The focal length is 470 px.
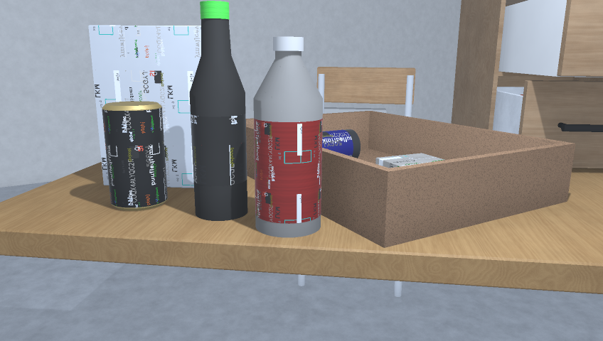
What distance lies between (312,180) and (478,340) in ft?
4.33

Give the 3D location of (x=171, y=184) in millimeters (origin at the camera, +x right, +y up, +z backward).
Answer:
(-179, -19, -645)

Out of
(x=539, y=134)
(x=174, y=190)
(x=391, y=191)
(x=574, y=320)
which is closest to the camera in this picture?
(x=391, y=191)

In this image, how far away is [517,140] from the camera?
63.6cm

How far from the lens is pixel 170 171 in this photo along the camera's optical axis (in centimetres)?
64.1

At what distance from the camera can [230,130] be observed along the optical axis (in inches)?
19.60

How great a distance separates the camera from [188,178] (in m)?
0.64

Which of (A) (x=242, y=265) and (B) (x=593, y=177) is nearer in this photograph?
(A) (x=242, y=265)

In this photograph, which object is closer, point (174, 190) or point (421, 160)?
point (174, 190)

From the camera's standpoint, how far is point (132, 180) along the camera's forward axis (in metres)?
0.54

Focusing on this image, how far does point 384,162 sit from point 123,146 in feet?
1.17

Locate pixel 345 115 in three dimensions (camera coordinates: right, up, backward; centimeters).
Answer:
(8.3, 10.2, -87.3)

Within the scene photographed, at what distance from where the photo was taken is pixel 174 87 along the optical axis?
2.011 ft

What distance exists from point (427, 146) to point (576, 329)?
1.24 metres

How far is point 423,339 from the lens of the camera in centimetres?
153.4

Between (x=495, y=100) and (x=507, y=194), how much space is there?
36.5 centimetres

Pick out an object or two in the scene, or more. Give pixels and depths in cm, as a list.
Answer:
- bottle [218, 122]: 49.2 cm
- can [135, 154]: 53.1 cm

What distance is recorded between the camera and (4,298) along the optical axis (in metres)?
1.77
